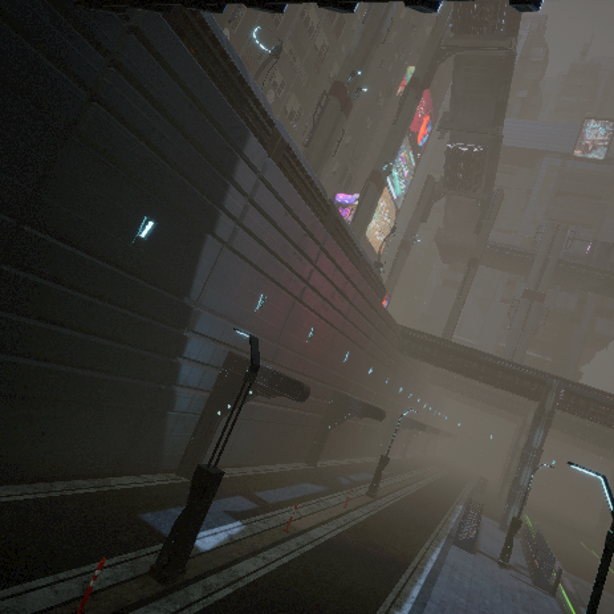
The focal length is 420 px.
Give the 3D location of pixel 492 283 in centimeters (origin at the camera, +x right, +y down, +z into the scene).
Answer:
(2802, -354, 6217)

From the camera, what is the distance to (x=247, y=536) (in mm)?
13187

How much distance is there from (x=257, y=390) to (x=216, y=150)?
27.5 ft

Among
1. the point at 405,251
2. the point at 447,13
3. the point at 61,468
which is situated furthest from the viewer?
the point at 405,251

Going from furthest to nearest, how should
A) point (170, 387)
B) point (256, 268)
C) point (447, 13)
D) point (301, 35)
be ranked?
point (447, 13) → point (301, 35) → point (256, 268) → point (170, 387)

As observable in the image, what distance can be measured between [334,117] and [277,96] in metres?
7.71

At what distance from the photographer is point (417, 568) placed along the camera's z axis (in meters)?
16.0

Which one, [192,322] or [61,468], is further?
[192,322]

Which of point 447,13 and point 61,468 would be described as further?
point 447,13

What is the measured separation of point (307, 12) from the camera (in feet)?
105

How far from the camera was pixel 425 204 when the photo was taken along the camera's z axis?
152 feet

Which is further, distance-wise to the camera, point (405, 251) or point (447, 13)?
point (405, 251)

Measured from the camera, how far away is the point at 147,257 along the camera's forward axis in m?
12.6

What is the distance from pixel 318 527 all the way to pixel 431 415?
2202 inches

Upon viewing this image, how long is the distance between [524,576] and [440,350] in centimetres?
1784

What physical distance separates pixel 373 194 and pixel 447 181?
1339 centimetres

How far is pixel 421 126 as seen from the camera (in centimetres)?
5425

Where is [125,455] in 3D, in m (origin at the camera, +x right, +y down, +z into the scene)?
(-5.85, 4.84, 14.09)

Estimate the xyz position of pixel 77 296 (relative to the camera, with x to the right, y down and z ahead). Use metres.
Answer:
(-5.64, -0.25, 10.89)

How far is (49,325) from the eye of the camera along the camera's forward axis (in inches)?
417

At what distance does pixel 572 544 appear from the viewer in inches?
1770

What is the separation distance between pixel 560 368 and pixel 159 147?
56416 mm

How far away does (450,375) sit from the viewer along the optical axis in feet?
174
